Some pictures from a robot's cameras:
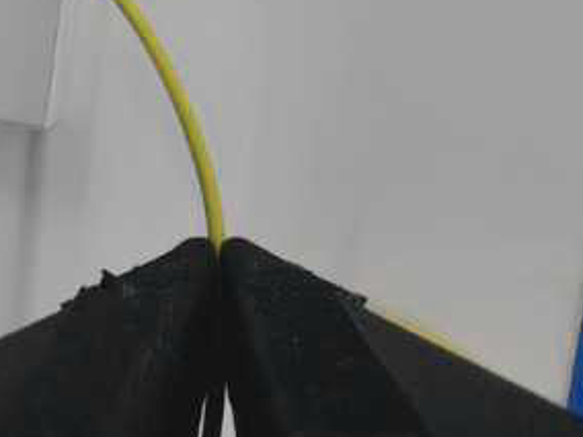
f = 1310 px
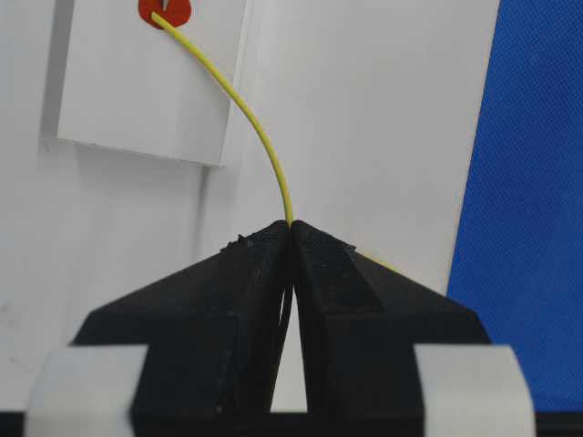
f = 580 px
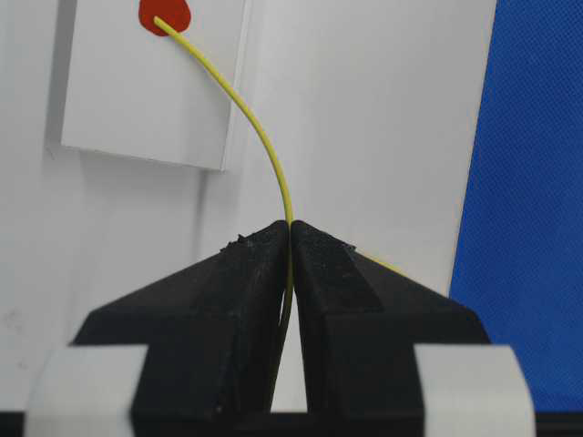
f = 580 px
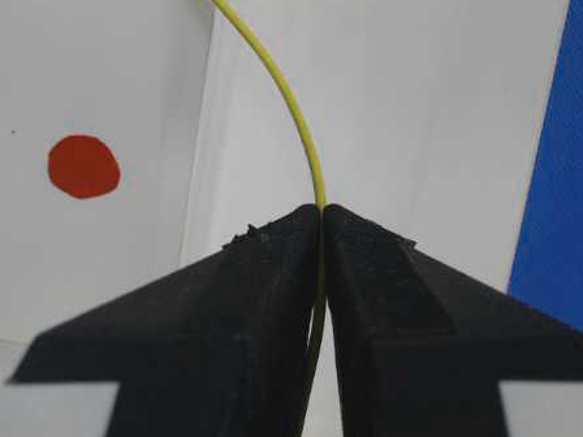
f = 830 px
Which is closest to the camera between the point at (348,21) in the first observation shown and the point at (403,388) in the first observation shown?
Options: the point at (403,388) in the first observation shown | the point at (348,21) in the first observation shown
the point at (403,388) in the first observation shown
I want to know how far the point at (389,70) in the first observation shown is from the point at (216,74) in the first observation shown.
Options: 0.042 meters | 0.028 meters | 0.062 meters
0.028 meters
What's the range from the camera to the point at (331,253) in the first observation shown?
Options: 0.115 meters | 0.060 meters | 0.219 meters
0.219 meters
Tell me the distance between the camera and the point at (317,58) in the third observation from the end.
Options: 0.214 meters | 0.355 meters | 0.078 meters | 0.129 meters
0.214 meters
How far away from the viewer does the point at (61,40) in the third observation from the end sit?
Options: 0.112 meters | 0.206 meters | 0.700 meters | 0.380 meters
0.206 meters
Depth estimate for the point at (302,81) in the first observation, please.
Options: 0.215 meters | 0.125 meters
0.215 meters
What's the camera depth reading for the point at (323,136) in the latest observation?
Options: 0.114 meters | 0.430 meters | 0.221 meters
0.221 meters
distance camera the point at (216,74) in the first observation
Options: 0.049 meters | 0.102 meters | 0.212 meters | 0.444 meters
0.212 meters
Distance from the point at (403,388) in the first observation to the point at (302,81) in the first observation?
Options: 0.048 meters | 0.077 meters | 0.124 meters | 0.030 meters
0.124 meters
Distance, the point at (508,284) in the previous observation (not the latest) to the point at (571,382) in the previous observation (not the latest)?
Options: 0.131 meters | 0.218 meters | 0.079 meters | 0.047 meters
0.047 meters
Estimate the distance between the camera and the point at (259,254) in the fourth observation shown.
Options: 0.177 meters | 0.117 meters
0.117 meters
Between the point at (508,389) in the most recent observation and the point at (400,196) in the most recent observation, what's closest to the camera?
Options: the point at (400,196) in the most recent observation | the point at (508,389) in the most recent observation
the point at (508,389) in the most recent observation
